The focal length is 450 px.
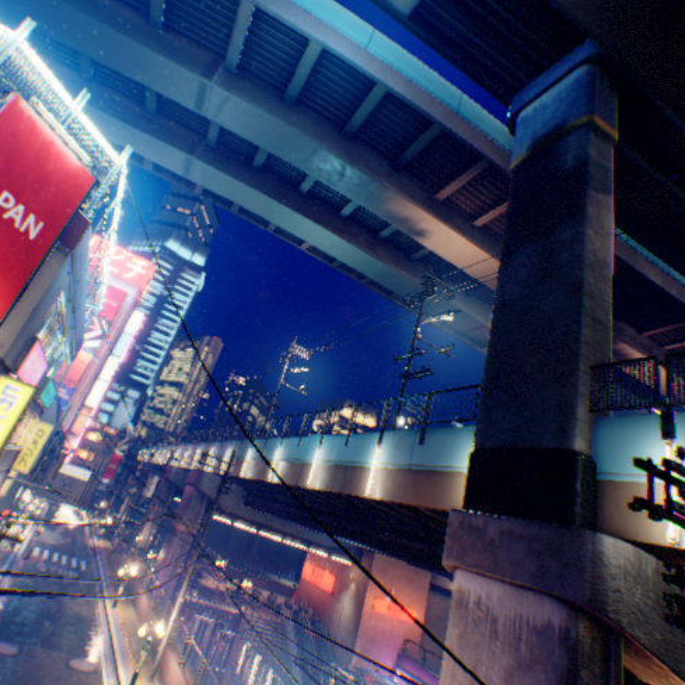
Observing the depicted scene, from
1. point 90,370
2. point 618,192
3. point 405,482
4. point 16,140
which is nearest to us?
point 16,140

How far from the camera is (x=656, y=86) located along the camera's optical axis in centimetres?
1585

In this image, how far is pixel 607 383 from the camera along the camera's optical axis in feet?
39.4

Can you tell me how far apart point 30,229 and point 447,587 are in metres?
47.6

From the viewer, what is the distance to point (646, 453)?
1012cm

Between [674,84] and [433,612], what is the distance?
47.4 meters

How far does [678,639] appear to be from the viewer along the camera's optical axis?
9.92m

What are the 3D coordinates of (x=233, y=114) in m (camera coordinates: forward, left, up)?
(19.61, 5.12, 10.68)

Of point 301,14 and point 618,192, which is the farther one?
point 618,192

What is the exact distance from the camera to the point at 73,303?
14761 mm

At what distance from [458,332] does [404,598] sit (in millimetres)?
24502

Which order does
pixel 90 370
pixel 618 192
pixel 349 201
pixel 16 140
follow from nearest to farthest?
pixel 16 140 → pixel 618 192 → pixel 349 201 → pixel 90 370

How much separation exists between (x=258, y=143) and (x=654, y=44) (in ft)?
50.8

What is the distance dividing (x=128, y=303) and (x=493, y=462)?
2192 inches

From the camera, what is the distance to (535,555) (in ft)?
33.9

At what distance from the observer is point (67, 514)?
58.3 metres

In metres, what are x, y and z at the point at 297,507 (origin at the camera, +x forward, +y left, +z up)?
(29.32, 3.00, -10.31)

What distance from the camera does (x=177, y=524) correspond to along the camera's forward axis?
1406 inches

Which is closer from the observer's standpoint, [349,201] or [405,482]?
[405,482]

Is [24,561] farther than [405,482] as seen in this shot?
Yes

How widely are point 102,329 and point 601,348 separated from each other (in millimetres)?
55559

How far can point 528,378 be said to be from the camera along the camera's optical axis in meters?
12.5

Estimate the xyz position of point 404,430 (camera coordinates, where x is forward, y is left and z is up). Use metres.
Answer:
(17.28, -2.18, -3.17)
